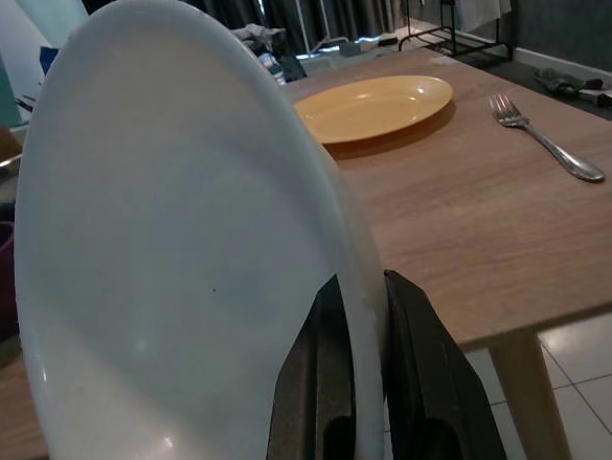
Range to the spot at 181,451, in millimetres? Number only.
143
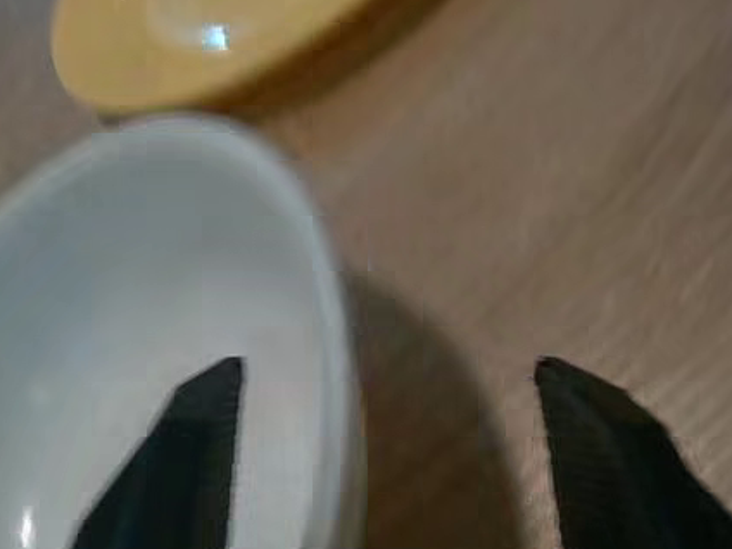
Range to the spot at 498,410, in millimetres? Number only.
139
